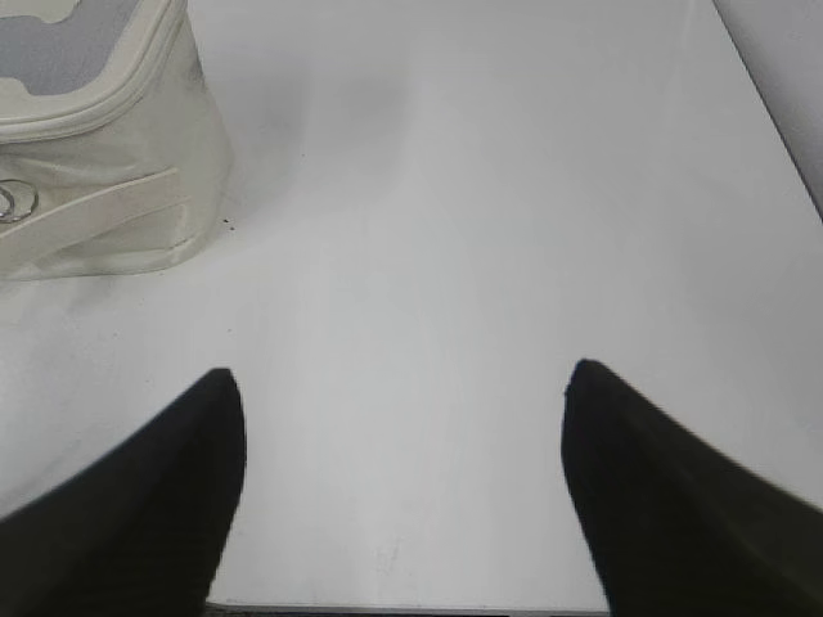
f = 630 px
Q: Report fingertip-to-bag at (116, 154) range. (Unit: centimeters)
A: approximately 28 centimeters
